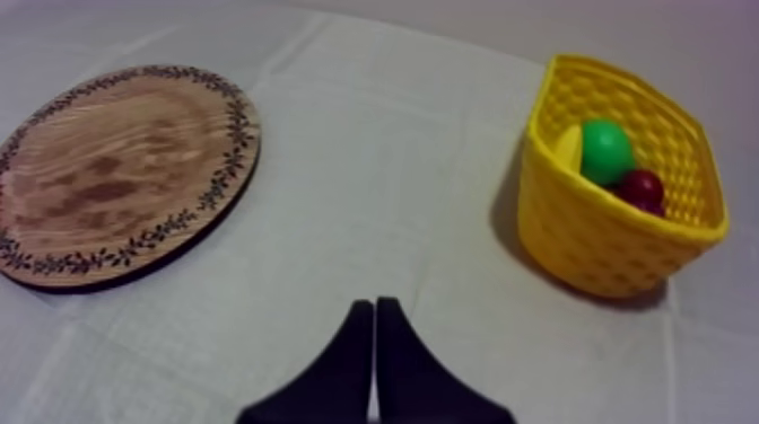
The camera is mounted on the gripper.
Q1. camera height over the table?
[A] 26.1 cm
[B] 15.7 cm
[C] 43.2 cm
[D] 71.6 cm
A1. A

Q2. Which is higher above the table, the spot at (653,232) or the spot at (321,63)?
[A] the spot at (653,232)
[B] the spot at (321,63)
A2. A

